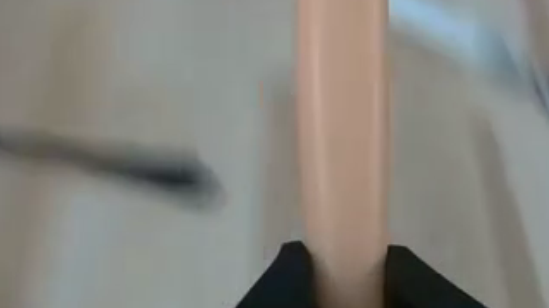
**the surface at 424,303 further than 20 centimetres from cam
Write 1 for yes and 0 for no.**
0

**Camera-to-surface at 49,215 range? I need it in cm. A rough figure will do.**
The estimated depth of the surface at 49,215 from the camera is 26 centimetres.

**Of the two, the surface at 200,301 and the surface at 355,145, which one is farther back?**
Ranking the surface at 200,301 and the surface at 355,145 by depth, the farther comes out as the surface at 200,301.

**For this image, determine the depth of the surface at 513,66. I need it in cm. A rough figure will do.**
The surface at 513,66 sits 27 centimetres from the camera.

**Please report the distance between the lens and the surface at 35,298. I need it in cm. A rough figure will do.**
The surface at 35,298 lies at roughly 24 centimetres from the camera.

